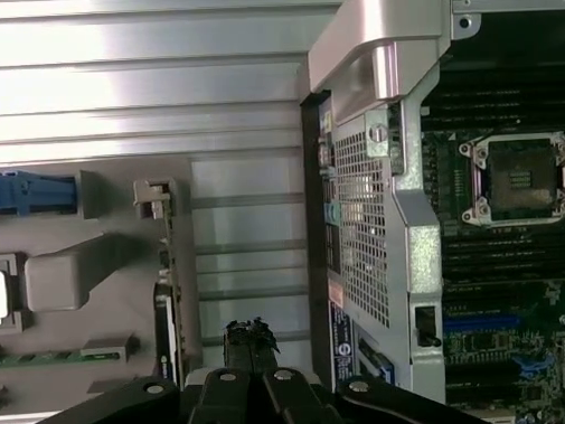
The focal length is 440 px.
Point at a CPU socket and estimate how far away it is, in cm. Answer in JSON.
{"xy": [521, 176], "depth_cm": 35.9}
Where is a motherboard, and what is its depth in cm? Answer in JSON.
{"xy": [504, 133], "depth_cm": 35.8}
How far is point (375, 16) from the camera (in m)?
0.208
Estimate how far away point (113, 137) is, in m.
0.369
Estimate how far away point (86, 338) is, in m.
0.367
